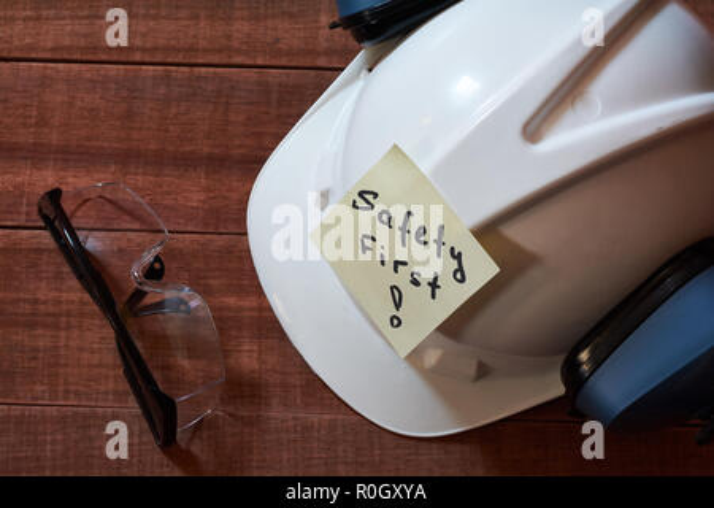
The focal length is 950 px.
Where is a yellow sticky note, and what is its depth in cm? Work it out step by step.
Location: (402, 251)
Endpoints: (364, 177), (438, 324)
Span in the image = √((438 - 364)² + (324 - 177)²) = 165 px
True span ≈ 7.5 cm
Depth = focal length · true span / span in the image = 950 · 7.5 / 165 = 43.2 cm
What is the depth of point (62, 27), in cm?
56.7
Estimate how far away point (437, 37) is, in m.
0.432
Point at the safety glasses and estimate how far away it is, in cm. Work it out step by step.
Location: (140, 304)
Endpoints: (83, 189), (200, 418)
Span in the image = √((200 - 83)² + (418 - 189)²) = 257 px
True span ≈ 14.6 cm
Depth = focal length · true span / span in the image = 950 · 14.6 / 257 = 54.0 cm
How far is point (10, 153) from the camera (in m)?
0.565
